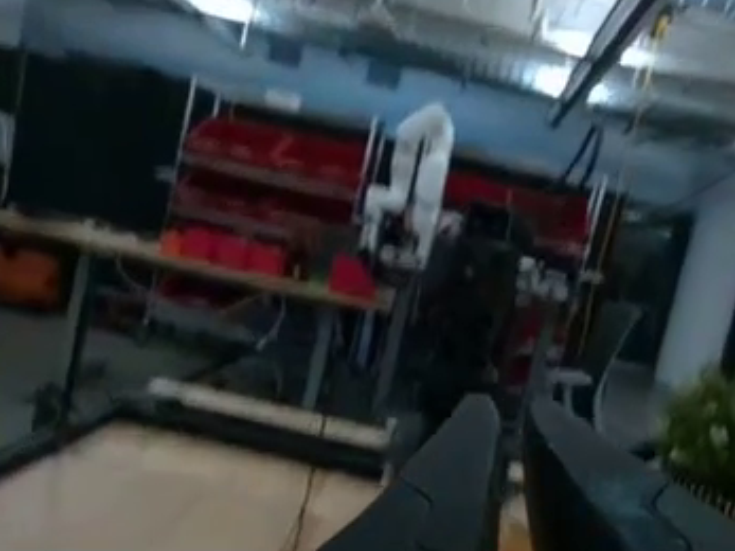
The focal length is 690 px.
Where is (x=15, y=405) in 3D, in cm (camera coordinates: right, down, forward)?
(-148.9, 56.3, 310.1)

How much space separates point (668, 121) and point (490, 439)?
179.47 inches

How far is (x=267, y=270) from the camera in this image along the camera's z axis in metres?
3.205

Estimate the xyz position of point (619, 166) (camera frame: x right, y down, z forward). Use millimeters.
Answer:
(1586, -687, 4190)

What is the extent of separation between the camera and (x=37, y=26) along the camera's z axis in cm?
467.5

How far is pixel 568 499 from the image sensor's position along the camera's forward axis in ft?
0.245

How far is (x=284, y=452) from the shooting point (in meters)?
0.790

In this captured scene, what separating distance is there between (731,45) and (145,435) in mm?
3927

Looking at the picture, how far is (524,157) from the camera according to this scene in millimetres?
4369

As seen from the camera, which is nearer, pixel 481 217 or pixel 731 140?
pixel 481 217

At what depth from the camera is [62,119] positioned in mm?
3976

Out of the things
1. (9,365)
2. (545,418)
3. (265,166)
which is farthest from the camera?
(265,166)

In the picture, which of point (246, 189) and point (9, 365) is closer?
point (9, 365)

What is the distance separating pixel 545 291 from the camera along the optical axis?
0.598 metres

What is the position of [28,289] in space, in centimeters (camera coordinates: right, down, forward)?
(-201.0, 9.2, 438.3)

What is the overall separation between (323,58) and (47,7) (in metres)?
1.758

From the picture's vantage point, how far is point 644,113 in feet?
13.613

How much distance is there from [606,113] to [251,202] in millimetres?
2242

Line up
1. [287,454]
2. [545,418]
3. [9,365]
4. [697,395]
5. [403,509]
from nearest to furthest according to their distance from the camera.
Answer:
[403,509], [545,418], [697,395], [287,454], [9,365]

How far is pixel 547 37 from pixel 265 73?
1.796 m

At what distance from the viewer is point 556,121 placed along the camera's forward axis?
14.161 feet

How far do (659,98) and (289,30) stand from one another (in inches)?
93.25

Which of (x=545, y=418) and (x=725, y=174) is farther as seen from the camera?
(x=725, y=174)
